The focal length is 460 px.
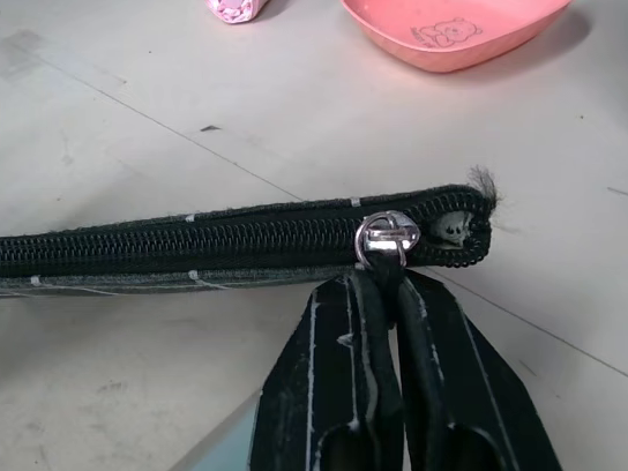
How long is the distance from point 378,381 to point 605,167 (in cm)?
21.9

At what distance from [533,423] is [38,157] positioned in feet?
1.11

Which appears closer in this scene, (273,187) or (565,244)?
(565,244)

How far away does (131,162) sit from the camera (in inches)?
11.45

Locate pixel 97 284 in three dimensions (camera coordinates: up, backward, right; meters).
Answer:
(-0.012, -0.115, -0.054)

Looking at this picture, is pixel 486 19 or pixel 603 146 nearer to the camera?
pixel 603 146

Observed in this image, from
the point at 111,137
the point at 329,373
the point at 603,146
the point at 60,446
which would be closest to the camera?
the point at 329,373

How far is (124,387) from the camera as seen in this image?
0.625ft

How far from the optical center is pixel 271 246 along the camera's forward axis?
0.10 metres

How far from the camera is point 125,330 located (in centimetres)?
20.9

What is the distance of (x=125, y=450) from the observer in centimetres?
17.4

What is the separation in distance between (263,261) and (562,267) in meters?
0.15

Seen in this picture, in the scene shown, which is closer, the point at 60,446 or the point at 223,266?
the point at 223,266

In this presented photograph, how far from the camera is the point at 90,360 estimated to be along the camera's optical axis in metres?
0.20

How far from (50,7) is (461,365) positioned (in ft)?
1.94

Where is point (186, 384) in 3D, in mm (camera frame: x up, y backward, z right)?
(-61, -187, -52)

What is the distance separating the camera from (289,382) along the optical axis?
64 millimetres

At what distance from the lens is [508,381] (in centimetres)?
6.4

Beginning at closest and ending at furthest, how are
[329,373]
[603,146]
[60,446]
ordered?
[329,373], [60,446], [603,146]

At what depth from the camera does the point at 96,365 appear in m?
0.20

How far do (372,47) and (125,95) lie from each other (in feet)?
0.62

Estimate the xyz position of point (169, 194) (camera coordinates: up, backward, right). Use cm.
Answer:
(2.4, -26.5, -8.3)

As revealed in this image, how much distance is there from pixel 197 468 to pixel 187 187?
0.15 metres
